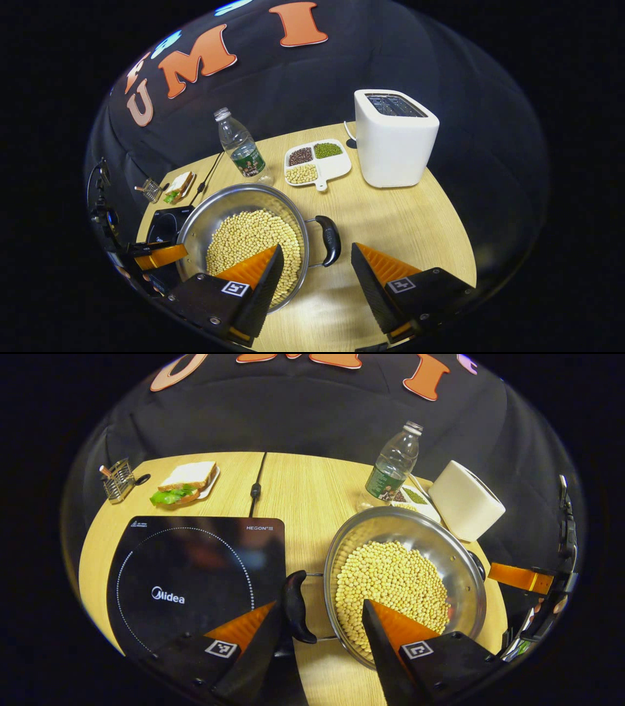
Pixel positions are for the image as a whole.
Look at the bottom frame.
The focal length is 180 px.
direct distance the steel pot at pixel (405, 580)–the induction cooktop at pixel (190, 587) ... 28.6cm.
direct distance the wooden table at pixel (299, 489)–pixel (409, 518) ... 22.9cm.
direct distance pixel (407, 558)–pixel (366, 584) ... 10.3cm.
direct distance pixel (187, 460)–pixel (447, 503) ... 78.8cm.
